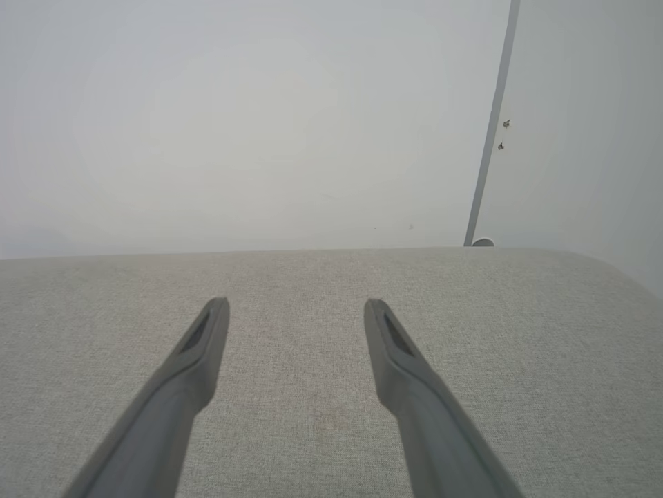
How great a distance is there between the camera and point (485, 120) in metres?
0.556

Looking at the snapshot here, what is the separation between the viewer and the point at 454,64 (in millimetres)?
516

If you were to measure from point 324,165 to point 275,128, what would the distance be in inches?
4.03

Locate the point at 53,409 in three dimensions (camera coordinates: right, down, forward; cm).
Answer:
(-21.4, 12.5, 23.9)

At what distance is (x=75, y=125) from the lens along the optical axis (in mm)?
532

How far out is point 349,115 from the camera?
1.792 ft

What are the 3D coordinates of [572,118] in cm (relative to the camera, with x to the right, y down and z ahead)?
(40.9, -22.1, 62.0)

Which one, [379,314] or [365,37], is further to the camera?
[365,37]

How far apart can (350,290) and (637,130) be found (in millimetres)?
623

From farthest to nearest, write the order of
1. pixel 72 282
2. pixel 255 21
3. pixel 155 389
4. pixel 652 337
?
pixel 255 21 > pixel 72 282 > pixel 652 337 > pixel 155 389

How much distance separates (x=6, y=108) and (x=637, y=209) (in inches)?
45.87

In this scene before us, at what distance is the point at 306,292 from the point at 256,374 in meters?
0.116

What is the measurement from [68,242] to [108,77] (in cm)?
34.9

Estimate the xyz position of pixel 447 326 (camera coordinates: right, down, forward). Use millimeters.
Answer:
(105, 70, 326)

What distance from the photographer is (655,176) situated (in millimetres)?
675

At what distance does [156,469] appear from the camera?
5.9 cm

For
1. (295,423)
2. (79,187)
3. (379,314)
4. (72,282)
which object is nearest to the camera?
(379,314)

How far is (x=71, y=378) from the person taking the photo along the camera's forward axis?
0.264 meters

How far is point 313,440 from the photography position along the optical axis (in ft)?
0.748

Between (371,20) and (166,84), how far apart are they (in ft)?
1.047

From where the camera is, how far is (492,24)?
493mm

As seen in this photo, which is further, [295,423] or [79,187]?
[79,187]

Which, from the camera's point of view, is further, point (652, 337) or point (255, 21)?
point (255, 21)
